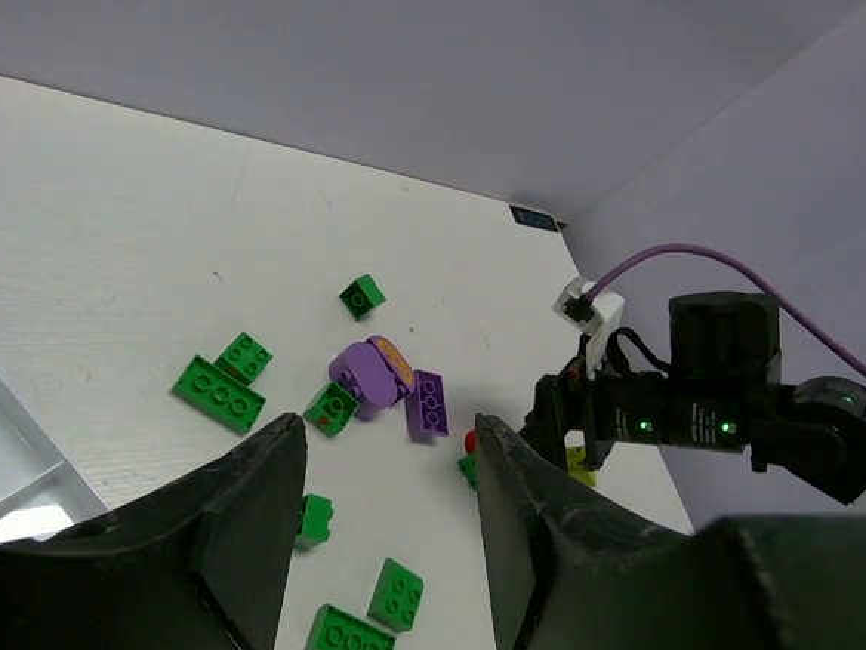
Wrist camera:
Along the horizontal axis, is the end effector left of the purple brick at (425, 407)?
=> Yes
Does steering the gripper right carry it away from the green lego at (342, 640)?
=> Yes
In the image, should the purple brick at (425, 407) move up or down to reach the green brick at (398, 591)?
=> Down
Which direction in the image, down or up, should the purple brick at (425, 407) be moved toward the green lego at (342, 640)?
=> Down
